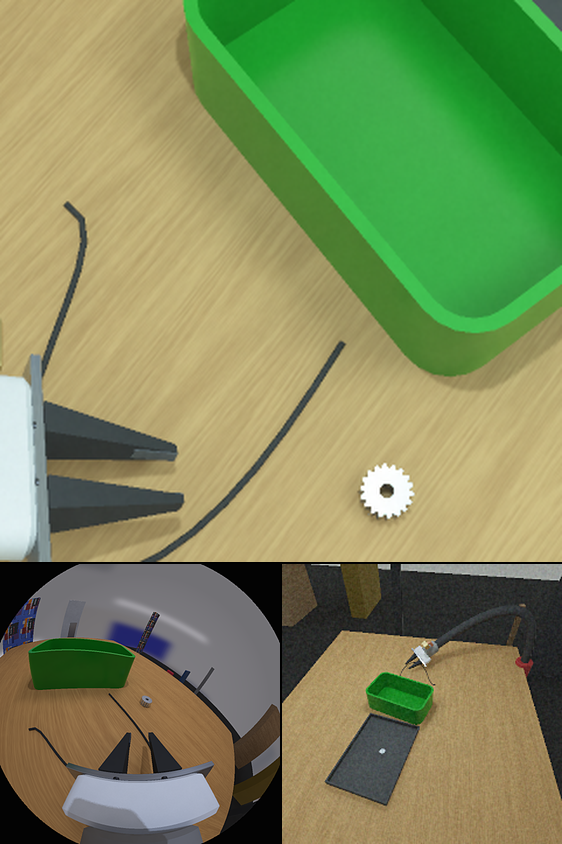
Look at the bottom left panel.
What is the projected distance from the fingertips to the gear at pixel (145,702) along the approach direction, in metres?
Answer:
Estimated 0.094 m.
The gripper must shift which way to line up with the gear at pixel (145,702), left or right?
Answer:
From what I can see, right.
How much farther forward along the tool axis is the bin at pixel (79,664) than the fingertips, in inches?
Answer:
1.9 in ahead.
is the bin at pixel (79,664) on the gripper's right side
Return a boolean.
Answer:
false
